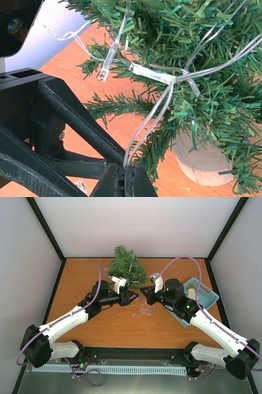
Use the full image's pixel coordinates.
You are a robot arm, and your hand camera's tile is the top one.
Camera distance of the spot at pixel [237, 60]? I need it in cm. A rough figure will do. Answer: 20
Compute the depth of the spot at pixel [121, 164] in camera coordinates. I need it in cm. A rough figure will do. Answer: 15
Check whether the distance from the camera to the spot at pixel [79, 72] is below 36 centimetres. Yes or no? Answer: no
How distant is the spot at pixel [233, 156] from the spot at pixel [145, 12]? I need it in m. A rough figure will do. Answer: 0.11
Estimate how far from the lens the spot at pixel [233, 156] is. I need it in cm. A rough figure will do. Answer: 16
